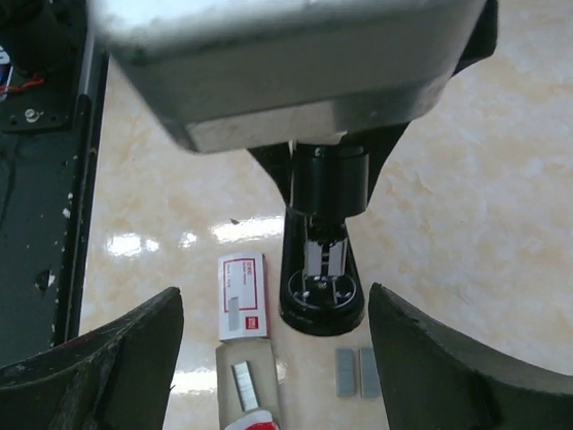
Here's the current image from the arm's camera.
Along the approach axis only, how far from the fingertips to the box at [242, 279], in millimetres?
105 millimetres

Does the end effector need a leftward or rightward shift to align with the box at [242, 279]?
left

